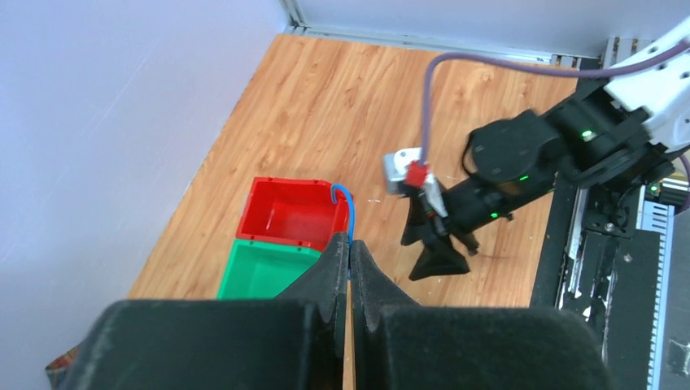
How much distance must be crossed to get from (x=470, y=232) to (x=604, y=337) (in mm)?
287

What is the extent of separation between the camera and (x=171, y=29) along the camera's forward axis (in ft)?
2.105

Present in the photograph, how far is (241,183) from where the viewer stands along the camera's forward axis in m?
0.746

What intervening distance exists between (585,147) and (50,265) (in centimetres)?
75.4

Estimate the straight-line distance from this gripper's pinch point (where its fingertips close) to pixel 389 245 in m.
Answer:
0.480

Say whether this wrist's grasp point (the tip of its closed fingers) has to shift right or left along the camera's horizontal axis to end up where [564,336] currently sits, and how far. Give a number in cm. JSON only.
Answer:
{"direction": "right", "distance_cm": 2.1}

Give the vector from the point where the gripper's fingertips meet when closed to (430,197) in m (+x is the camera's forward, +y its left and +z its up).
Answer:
(0.217, -0.084, 0.020)

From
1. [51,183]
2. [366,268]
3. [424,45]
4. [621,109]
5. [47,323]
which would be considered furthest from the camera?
[424,45]

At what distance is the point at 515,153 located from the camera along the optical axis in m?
0.295

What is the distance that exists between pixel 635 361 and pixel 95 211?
2.831ft

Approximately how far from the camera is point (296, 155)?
0.742 m

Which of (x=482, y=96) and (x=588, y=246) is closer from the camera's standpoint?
(x=588, y=246)

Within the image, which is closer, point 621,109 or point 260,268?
point 621,109

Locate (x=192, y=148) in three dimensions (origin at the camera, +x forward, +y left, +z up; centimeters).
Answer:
(75.8, 34.4, 10.9)

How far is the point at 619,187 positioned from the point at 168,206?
0.825 m

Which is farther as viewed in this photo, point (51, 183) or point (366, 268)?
point (51, 183)

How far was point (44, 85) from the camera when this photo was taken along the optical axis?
1.604 ft

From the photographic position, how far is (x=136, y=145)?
2.088ft

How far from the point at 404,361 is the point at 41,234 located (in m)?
0.696

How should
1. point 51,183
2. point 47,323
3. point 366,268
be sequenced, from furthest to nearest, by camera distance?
1. point 47,323
2. point 51,183
3. point 366,268

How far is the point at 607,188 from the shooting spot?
55.9 centimetres

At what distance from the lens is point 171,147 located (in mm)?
708

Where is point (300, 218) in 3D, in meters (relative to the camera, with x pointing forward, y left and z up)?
(0.678, 0.097, -0.039)

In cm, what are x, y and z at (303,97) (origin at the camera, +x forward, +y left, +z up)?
(80.5, 11.0, 23.3)

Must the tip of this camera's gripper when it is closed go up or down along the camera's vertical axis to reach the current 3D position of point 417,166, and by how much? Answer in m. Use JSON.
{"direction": "up", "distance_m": 0.049}

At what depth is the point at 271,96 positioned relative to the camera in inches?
32.53

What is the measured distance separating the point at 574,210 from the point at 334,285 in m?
0.615
